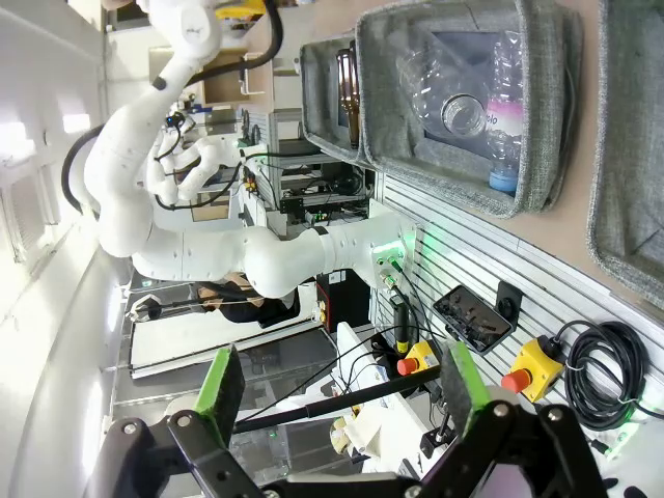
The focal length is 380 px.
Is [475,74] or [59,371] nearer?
[475,74]

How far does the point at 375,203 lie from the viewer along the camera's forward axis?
1.001 metres

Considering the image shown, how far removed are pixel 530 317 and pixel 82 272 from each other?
4.008 meters

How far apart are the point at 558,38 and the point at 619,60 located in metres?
0.075

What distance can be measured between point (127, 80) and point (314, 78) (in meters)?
4.976

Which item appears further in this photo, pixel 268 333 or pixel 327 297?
pixel 268 333

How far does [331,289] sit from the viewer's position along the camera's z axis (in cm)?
230.2

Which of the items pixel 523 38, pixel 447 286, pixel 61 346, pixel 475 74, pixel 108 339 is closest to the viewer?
pixel 523 38

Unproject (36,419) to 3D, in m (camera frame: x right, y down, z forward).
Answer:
(-2.122, 1.166, 1.885)

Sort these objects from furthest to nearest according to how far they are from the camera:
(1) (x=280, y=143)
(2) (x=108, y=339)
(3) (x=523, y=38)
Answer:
(2) (x=108, y=339) → (1) (x=280, y=143) → (3) (x=523, y=38)

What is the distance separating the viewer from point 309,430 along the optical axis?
9.505 ft

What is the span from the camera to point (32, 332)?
2208 mm

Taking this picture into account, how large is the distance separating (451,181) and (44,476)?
294.8 centimetres

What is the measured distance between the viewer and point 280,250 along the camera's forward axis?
86.0 cm

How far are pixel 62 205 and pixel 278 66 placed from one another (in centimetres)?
266.8

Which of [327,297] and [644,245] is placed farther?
[327,297]

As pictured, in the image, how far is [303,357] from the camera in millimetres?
3751

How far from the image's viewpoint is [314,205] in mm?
2413

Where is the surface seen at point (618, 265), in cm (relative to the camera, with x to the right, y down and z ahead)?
(21.6, 0.6, 22.4)

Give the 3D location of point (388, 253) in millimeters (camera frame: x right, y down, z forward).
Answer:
(136, -9, 902)

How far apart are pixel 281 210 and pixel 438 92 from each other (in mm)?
1967

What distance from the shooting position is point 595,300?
448 mm

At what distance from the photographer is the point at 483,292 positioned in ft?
2.261
